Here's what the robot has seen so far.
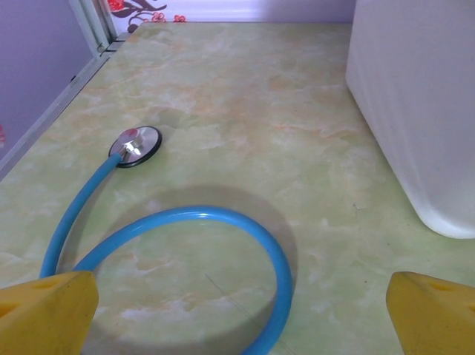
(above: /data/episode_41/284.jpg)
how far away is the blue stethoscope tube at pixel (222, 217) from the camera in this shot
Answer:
About 189 mm
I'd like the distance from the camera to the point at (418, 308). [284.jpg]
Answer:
About 78 mm
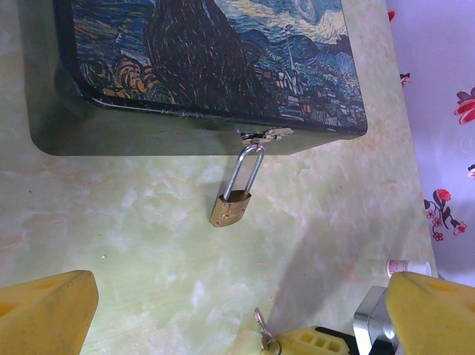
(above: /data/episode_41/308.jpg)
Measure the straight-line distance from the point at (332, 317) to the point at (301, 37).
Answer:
About 286 mm
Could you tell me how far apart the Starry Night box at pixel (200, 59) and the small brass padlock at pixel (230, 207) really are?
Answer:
About 113 mm
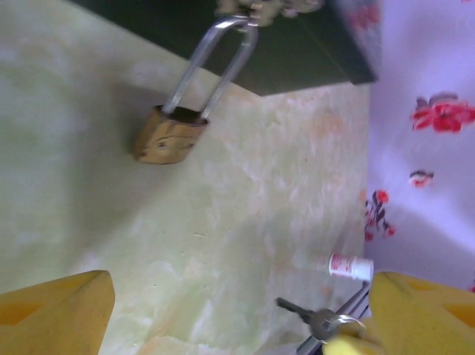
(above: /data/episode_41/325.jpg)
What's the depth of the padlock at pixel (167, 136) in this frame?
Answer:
About 125 mm
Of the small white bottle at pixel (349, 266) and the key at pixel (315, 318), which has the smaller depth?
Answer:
The key
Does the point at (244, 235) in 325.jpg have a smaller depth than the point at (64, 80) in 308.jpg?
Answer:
No
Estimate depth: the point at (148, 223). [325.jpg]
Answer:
About 142 mm
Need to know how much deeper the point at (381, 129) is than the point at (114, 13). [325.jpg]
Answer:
About 548 mm
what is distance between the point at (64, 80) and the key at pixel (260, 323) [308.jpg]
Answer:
About 231 mm
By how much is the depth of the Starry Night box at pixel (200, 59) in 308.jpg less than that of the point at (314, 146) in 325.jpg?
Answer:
197 mm
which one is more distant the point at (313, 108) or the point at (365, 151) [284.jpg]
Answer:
The point at (313, 108)
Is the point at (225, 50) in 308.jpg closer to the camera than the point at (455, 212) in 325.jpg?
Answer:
Yes
